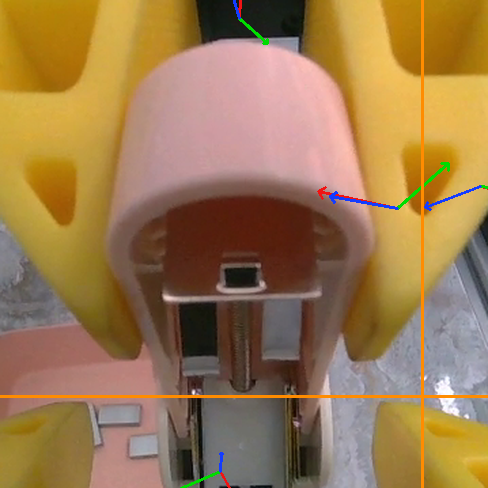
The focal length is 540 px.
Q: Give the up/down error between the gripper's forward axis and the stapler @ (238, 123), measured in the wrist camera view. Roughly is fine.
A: up by 6 cm
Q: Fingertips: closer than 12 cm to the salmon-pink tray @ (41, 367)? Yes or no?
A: no
